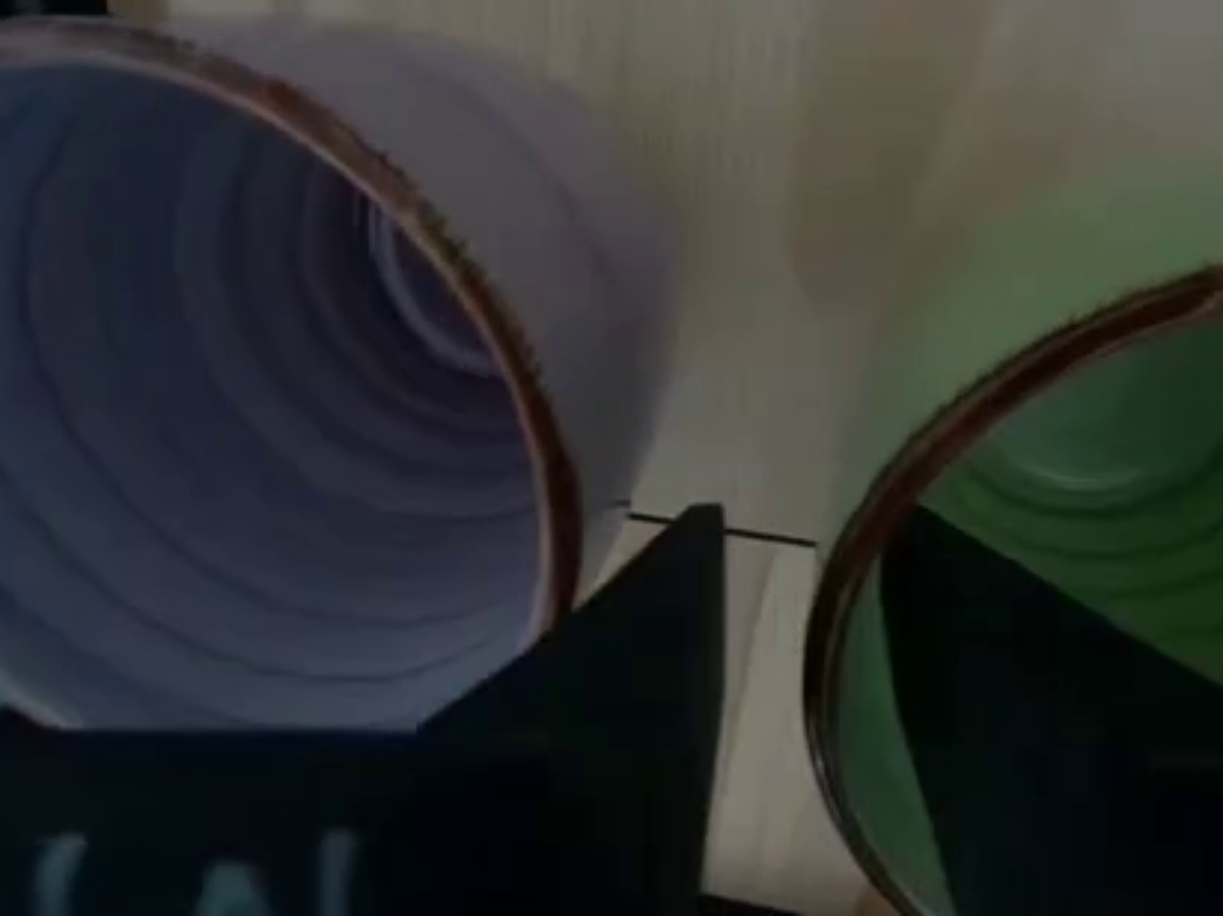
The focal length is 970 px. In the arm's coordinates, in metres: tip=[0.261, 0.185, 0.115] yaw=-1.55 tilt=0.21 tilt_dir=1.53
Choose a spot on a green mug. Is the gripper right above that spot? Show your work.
Green mug: at (1203, 530)
Where the gripper would land: (822, 557)
Error right in the picture ≈ 0.058 m
Error up in the picture ≈ -0.021 m, after correcting for the viewing angle (in raw pixels, the point is above the landing spot)
Picture right, in the arm's axes = (cos(yaw), sin(yaw)) = (cos(-1.55), sin(-1.55)) = (0.021, -1.000)
Picture up, in the arm's axes = (-sin(yaw), cos(yaw)) = (1.000, 0.021)
Move = error right × picture right + error up × picture up = 0.058 × (0.021, -1.000) + (-0.021) × (1.000, 0.021) = (-0.020, -0.058) m
Goal = tip + move = (0.261, 0.185) + (-0.020, -0.058) = (0.241, 0.127) m
Length of the move = √((-0.020)² + (-0.058)²) = 0.061 m
Lined up (within 0.02 m)? 0.061 ≥ 0.02, so no
